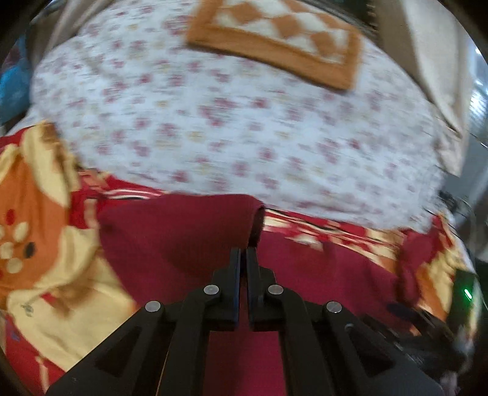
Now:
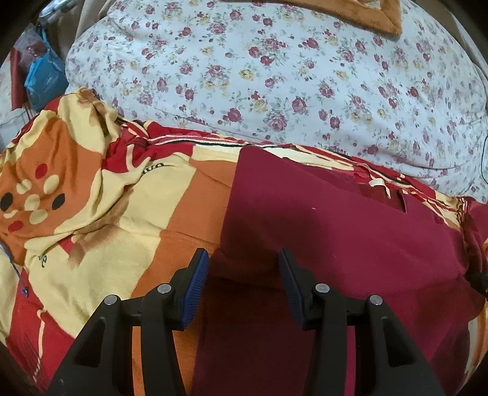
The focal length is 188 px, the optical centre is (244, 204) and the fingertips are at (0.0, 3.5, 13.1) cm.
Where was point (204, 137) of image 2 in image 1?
[154, 194]
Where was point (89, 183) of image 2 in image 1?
[56, 235]
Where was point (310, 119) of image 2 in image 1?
[248, 181]
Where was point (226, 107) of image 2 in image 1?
[175, 169]
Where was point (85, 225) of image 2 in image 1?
[64, 282]
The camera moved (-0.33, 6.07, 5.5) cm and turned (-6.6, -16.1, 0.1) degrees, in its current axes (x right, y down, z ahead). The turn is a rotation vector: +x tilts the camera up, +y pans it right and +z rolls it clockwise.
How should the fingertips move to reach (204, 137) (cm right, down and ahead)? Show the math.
Match in image 1: (154, 194)
Lens distortion: too large to triangulate
Estimated depth ≈ 32.1 cm
Right of the camera ≈ -7.3 cm
Down from the camera ≈ -12.2 cm
Offset = (right, down, depth) − fingertips = (-7.3, -12.2, 32.1) − (0.0, 3.5, 13.1) = (-7.3, -15.7, 19.0) cm
Between the fingers? no
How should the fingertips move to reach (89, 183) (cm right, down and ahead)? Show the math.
Match in image 1: (56, 235)
Lens distortion: too large to triangulate
Estimated depth ≈ 21.0 cm
Right of the camera ≈ -23.3 cm
Down from the camera ≈ -3.2 cm
Offset = (right, down, depth) − fingertips = (-23.3, -3.2, 21.0) − (0.0, 3.5, 13.1) = (-23.3, -6.7, 7.9) cm
Between the fingers? no
